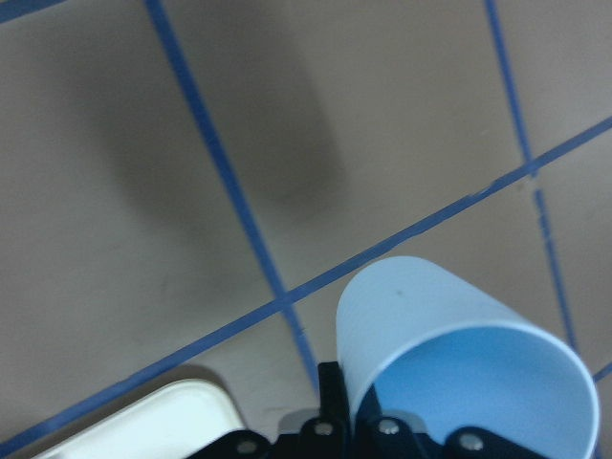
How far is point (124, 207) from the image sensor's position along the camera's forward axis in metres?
0.29

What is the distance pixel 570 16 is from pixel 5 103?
1.423ft

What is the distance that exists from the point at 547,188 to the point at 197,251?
1.019ft

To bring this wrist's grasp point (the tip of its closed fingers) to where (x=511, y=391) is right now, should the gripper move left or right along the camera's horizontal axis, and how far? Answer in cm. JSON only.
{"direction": "right", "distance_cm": 6.1}

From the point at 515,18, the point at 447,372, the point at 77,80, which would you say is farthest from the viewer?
the point at 515,18

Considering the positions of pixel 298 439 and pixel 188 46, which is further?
pixel 188 46

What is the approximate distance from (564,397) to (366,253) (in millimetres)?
216

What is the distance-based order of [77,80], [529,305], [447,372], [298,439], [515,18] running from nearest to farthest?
1. [298,439]
2. [447,372]
3. [77,80]
4. [515,18]
5. [529,305]

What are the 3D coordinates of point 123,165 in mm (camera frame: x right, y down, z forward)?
(-118, -42, 284)

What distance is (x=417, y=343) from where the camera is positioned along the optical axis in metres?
0.13

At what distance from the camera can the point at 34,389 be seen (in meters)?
0.29

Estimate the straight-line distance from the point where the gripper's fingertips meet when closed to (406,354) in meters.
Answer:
0.05

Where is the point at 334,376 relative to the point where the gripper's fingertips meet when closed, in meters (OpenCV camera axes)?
(-0.004, -0.010, -0.014)

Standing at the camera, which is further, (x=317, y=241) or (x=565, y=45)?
(x=565, y=45)

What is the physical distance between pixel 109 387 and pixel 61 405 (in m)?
0.03

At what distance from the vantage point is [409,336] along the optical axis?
0.426 ft

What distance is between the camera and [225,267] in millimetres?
315

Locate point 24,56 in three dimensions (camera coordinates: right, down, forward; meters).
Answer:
(-0.166, -0.102, 0.258)

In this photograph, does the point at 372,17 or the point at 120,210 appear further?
the point at 372,17

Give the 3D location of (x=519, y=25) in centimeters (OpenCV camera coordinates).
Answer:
(17.3, -16.9, 36.3)

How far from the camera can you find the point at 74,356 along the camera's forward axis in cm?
29.1

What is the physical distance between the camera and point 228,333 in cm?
32.3

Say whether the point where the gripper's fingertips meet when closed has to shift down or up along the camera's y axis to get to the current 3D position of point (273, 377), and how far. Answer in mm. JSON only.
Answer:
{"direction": "down", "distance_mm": 54}

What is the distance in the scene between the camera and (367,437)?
0.11 meters

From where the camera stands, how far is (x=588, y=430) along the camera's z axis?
0.432 ft

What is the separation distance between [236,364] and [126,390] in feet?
0.25

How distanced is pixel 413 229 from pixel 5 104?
29.1 cm
